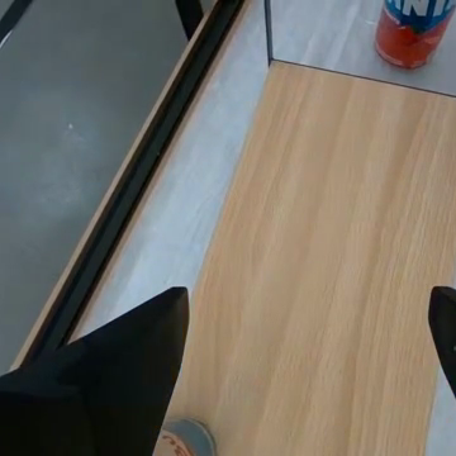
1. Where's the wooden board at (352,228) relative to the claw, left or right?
right
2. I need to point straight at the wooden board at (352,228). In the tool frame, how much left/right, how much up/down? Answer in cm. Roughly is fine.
6 cm right, 6 cm down
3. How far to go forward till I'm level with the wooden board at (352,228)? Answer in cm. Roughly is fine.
approximately 22 cm
